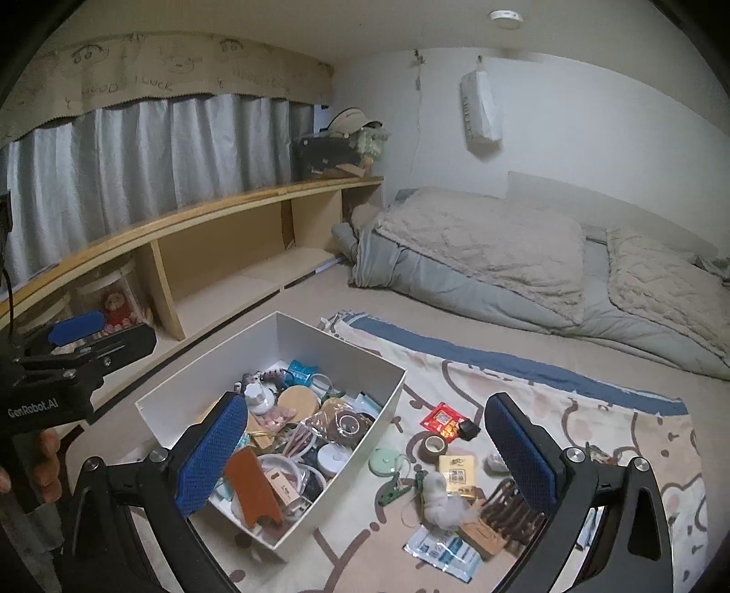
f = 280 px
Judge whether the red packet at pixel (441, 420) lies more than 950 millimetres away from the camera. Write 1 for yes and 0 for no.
0

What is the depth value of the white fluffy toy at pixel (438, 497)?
Approx. 280 millimetres.

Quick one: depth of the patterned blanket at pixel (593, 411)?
Approx. 379 millimetres.

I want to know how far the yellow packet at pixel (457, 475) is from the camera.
Approx. 325 millimetres.

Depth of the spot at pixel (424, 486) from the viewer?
Approx. 295 millimetres.

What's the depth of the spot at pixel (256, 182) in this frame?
Approx. 963 millimetres.

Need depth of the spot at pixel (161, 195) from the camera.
Approx. 643 millimetres.

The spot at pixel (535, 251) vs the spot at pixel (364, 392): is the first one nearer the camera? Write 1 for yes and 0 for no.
0

